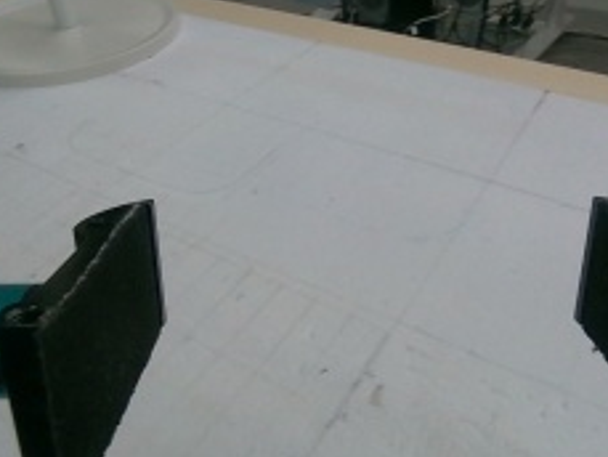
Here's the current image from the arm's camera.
(1) I want to know how far point column 558, row 158 is from the camera. Answer in millimetres.
Solution: 360 mm
(2) In this photo, does point column 436, row 407 lie less than 400 mm from the point the shot was taken from?
Solution: Yep
(3) Is point column 407, row 102 nearer than 200 mm to the camera or not?
Solution: Nope
(4) Distance of point column 99, row 126 from the lens? Answer in millimetres.
Solution: 421 mm
(5) How far from point column 407, row 102 is point column 99, row 126? Answer in millimetres.
Solution: 227 mm
(6) Is point column 343, row 166 farther from the camera than point column 545, row 410, or is it the other way around?
Solution: Point column 343, row 166
